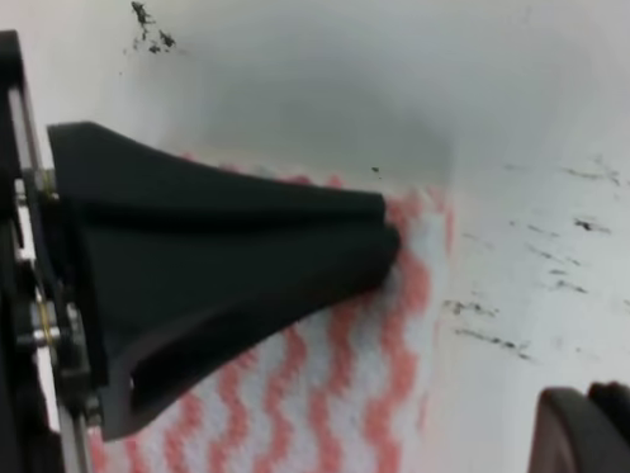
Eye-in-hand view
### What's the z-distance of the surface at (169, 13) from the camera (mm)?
197

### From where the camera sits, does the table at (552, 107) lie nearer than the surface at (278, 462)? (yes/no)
Yes

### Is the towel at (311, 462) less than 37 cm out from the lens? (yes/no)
Yes

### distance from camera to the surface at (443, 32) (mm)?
177

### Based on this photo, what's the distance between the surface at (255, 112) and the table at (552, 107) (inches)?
3

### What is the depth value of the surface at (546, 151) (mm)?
174

